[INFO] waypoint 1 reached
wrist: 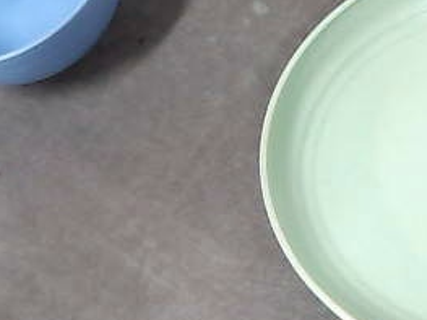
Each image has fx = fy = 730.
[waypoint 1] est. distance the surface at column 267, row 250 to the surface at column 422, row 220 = 7.0 centimetres.
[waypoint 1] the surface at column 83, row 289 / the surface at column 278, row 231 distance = 10.5 centimetres.
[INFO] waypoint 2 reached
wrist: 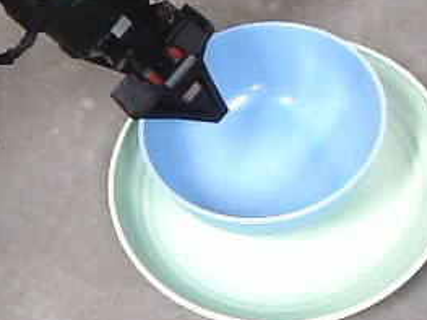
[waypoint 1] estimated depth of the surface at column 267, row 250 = 34.3 centimetres.
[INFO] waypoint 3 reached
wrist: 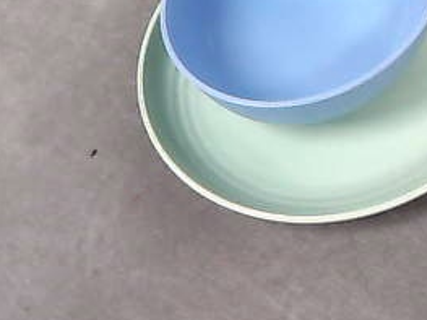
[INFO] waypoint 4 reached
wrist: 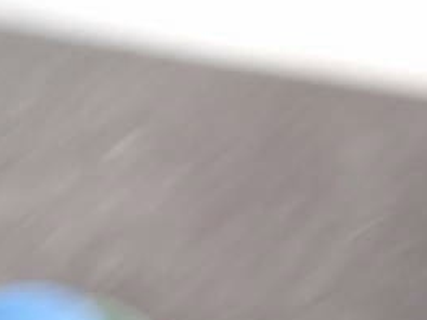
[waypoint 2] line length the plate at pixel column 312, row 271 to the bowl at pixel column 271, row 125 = 10.6 centimetres.
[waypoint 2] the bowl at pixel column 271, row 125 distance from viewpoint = 47.6 centimetres.
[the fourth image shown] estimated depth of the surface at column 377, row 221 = 60.5 centimetres.
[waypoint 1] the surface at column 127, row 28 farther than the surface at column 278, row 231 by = 10.4 centimetres.
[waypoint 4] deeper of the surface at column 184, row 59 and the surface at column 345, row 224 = The surface at column 184, row 59.
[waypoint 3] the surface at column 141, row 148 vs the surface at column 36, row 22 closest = The surface at column 141, row 148.
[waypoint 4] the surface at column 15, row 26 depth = 96.9 centimetres.
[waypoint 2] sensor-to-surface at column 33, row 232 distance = 45.7 centimetres.
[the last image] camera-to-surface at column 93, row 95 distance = 82.0 centimetres.
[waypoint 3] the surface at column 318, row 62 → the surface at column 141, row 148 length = 10.8 centimetres.
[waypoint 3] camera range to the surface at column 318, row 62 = 40.4 centimetres.
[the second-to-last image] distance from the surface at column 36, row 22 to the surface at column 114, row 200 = 15.1 centimetres.
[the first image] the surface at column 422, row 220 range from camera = 33.0 centimetres.
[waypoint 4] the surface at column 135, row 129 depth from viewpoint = 75.1 centimetres.
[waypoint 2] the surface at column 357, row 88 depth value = 43.6 centimetres.
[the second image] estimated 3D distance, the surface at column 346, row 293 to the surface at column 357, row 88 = 11.9 centimetres.
